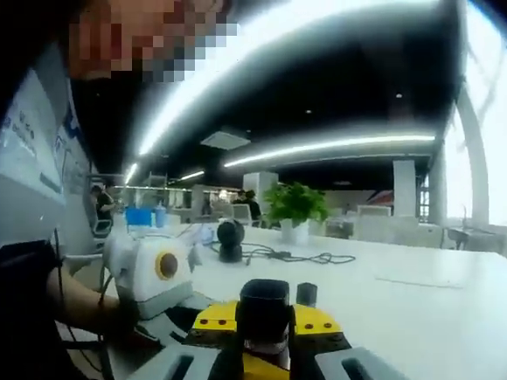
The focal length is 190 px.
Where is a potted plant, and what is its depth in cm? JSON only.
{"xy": [296, 204], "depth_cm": 87.9}
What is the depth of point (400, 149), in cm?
355.2
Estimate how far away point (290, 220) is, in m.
0.93
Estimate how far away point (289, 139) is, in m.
3.95
